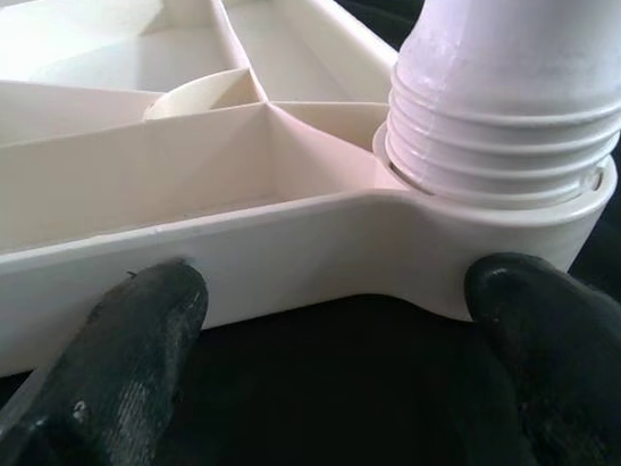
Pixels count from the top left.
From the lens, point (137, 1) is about 0.280 m away.
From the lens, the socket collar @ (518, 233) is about 0.090 m away.
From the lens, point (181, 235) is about 0.089 m away.
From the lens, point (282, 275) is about 0.103 m away.
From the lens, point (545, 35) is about 0.074 m away.
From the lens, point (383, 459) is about 0.090 m away.
